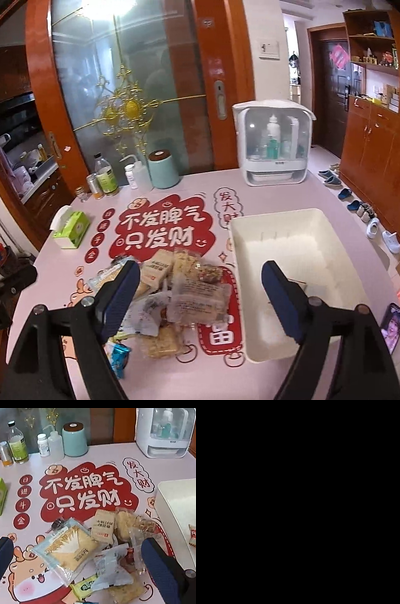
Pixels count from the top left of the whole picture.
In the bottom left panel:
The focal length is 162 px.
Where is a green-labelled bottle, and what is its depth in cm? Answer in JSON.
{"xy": [17, 444], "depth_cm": 64.5}
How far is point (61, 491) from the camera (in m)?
0.570
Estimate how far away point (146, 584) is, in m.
0.326
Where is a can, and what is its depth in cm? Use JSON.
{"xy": [4, 454], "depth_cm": 67.1}
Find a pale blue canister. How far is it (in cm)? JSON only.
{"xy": [75, 439], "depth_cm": 65.5}
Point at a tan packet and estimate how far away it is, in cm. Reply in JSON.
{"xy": [103, 526], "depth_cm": 42.5}
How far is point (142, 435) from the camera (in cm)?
64.9
